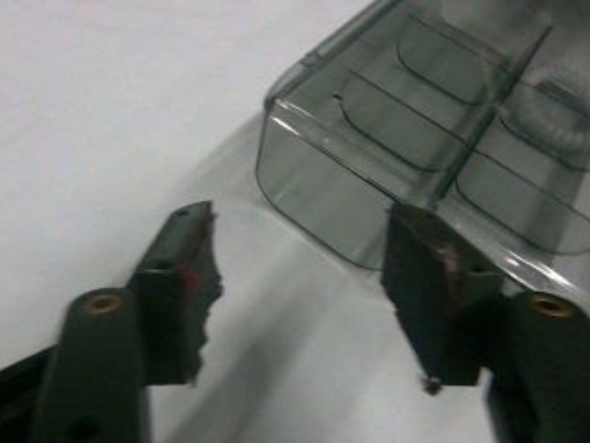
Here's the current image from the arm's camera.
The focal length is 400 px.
Tell me whether the spot at <170, 281> is closer to the camera than the spot at <358, 144>. Answer yes or no.
Answer: yes
Which is nearer to the camera, would you say: the spot at <56, 139> or the spot at <369, 111>?
Answer: the spot at <56, 139>
The spot at <544, 178> — depth?
Answer: around 20.0 cm
